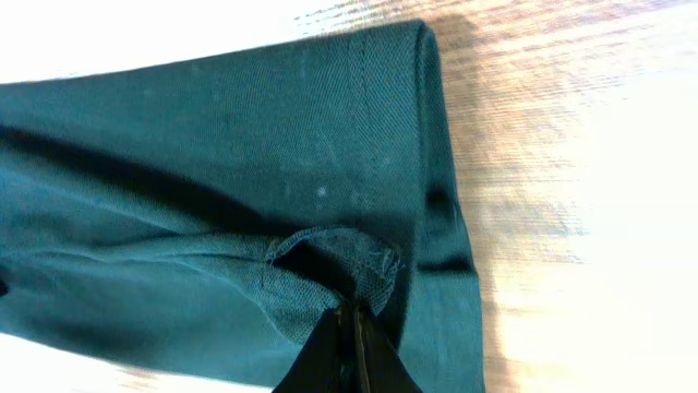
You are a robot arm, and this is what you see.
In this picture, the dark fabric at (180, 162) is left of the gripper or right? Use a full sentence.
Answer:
To line up with the dark fabric at (180, 162), the gripper must shift left.
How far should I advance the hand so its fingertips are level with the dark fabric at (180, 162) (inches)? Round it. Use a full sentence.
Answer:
Projected onto the approach axis, the distance from the fingertips to the dark fabric at (180, 162) comes to 3 in.
